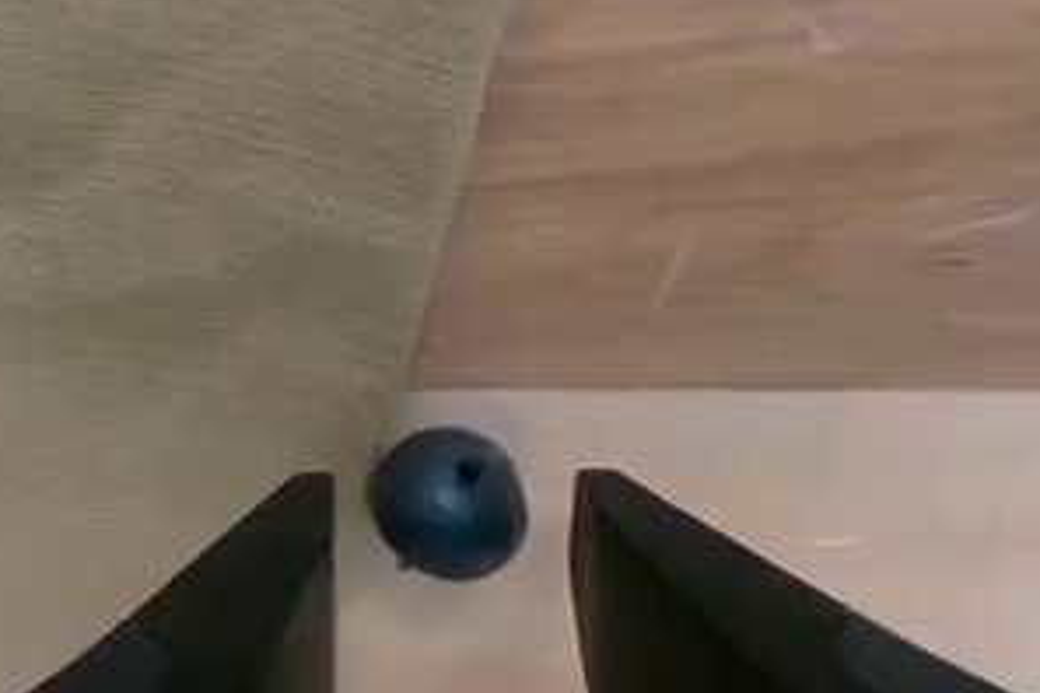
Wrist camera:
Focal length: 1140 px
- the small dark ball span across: 15 millimeters
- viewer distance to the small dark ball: 112 millimeters
